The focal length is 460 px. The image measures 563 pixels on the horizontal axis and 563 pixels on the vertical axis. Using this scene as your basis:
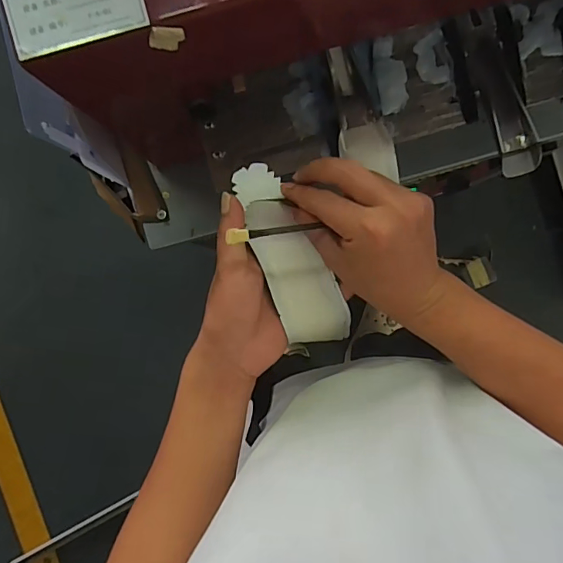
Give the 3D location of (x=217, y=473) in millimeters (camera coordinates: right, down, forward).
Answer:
(-48, 143, 344)

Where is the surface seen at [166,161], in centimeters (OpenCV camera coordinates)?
(-14.4, -15.0, 57.6)

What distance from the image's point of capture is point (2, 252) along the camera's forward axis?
1.305 m

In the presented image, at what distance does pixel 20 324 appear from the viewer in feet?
4.396

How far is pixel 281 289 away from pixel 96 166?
0.962ft

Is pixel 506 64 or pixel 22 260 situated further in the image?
pixel 22 260

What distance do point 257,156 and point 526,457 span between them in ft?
1.110

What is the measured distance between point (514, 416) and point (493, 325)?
65 millimetres

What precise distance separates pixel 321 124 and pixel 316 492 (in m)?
0.328

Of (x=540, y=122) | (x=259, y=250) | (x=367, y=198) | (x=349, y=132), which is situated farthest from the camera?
(x=540, y=122)

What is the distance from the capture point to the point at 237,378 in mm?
351

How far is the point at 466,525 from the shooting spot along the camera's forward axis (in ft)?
0.754

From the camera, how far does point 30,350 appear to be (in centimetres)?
134.9

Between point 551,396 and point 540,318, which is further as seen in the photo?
point 540,318

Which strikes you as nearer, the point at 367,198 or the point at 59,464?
the point at 367,198

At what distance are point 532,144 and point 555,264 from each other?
3.090 feet

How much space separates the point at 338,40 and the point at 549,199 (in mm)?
958

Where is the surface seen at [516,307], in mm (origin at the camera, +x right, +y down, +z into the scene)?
(698, 77, 1368)

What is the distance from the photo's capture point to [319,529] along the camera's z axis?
25.5 cm

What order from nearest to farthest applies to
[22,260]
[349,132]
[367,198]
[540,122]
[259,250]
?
[367,198]
[259,250]
[349,132]
[540,122]
[22,260]

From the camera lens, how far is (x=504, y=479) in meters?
0.256

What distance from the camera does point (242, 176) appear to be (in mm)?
363

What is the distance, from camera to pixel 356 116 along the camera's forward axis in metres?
0.441
